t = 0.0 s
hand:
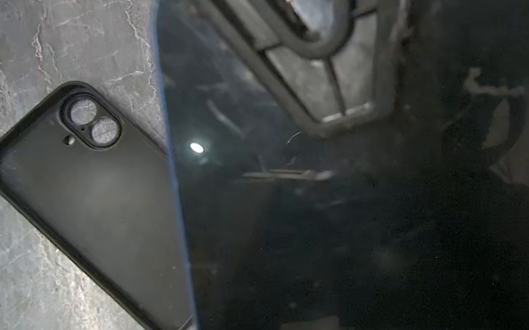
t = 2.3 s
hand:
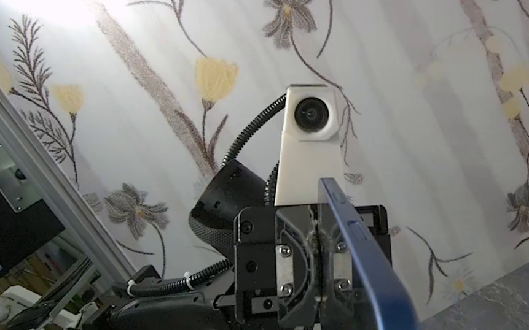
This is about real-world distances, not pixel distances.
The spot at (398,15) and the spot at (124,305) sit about 57 centimeters from each other.
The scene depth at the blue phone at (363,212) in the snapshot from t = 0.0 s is 7 centimeters.
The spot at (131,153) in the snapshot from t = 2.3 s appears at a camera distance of 81 centimeters.
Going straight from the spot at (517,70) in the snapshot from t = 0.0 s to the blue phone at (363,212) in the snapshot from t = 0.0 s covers 4 centimeters.
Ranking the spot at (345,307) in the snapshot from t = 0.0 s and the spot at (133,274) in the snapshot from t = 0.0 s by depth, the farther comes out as the spot at (133,274) in the snapshot from t = 0.0 s.
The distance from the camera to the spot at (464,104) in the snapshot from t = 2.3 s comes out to 71 centimeters.
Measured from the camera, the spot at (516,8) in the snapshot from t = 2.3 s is 65 centimeters away.
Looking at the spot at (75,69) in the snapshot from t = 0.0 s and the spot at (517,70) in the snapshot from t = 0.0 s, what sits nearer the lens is the spot at (517,70) in the snapshot from t = 0.0 s.
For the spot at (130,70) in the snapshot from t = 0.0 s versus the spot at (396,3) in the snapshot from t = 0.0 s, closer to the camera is the spot at (396,3) in the snapshot from t = 0.0 s.
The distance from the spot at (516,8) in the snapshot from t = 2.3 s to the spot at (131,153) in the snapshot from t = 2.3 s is 72 centimeters.
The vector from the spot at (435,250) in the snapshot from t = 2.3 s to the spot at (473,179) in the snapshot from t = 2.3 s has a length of 15 centimeters.
